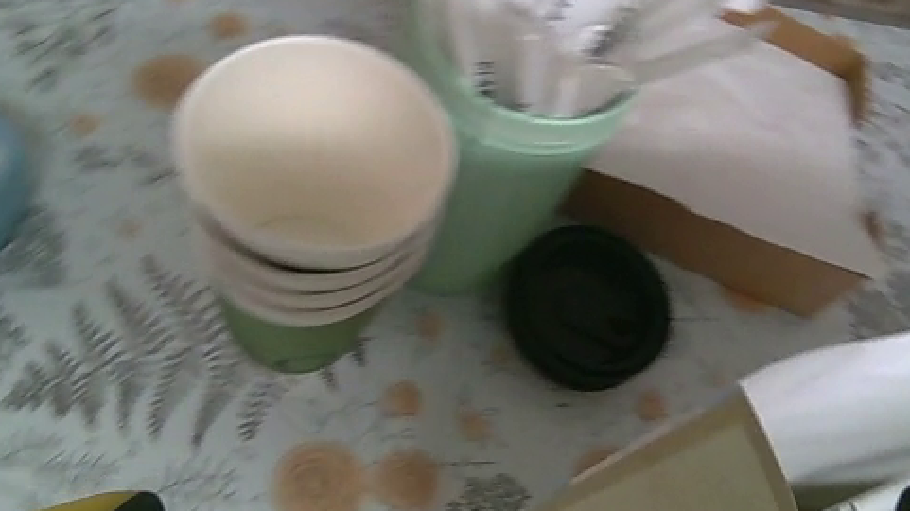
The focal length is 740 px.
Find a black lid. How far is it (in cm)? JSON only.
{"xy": [587, 299], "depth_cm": 41.1}
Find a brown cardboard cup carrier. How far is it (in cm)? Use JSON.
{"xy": [784, 279], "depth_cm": 44.8}
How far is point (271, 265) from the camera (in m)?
0.23
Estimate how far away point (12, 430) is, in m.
0.31
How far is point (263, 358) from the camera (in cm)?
32.8
